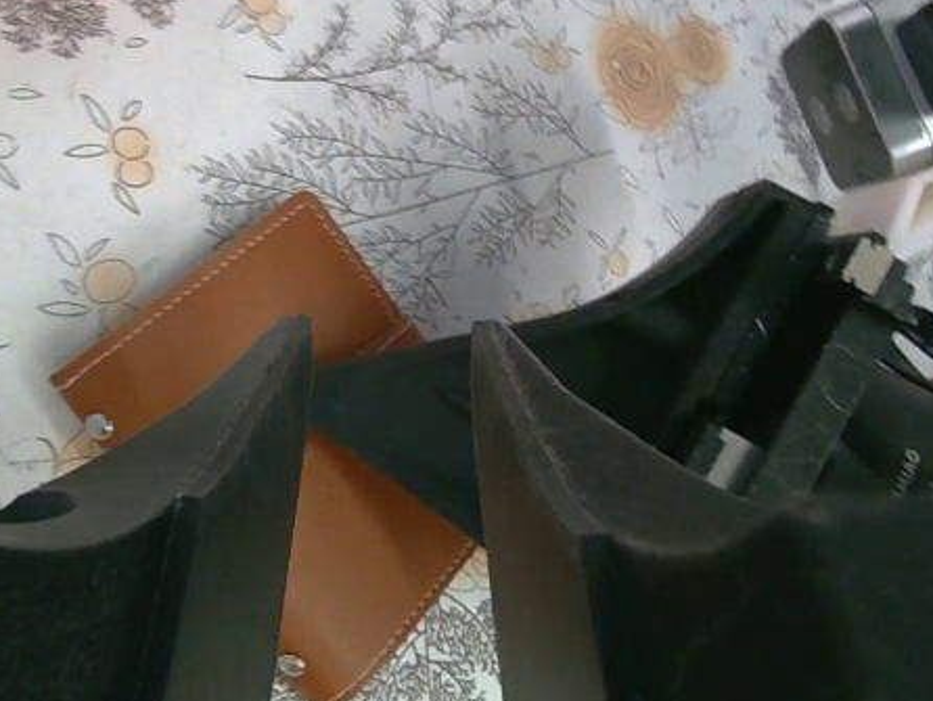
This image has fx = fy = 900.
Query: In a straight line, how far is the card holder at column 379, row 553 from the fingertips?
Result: 0.09 meters
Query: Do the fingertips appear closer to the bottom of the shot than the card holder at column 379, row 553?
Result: no
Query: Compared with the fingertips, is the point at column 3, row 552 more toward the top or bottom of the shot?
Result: bottom
